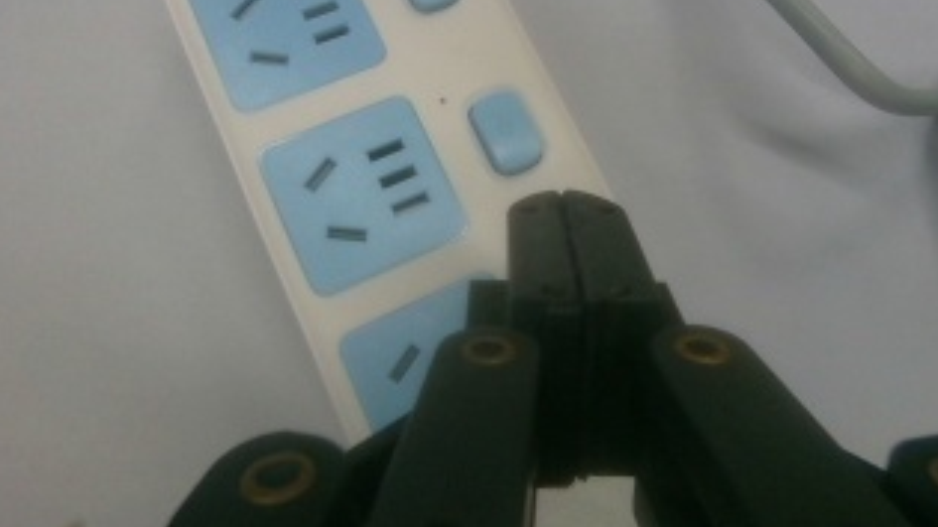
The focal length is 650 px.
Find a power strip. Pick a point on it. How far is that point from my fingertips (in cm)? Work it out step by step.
Where the fingertips would meet: pixel (553, 240), depth ≈ 11.2 cm
Power strip: pixel (394, 123), depth ≈ 13.8 cm
Forward = object depth - fingertip depth = 13.8 - 11.2 = 2.6 cm
Right of the fingertips ≈ -3.2 cm
Down from the fingertips ≈ -2.3 cm
Straight-line distance = sqrt(forward^2 + right^2 + down^2) = sqrt(2.6^2 + (-3.2)^2 + (-2.3)^2) = 4.7 cm
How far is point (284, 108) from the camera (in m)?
0.14
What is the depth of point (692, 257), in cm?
17.0
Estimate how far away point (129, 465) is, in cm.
14.2
